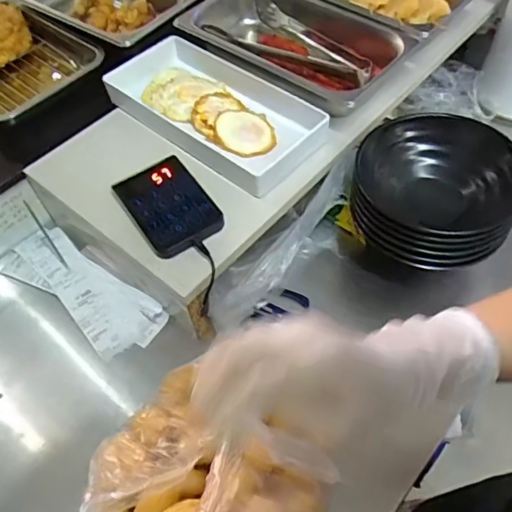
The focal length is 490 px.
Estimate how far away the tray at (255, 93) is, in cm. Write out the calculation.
Opposite edges: (136, 55), (301, 163)
Physical size: about 26.7 cm
Size in the image = sqrt((301 - 136)^2 + (163 - 55)^2) = 197 px
Depth = focal length * physical size / size in the image = 490 * 26.7 / 197 = 66.4 cm
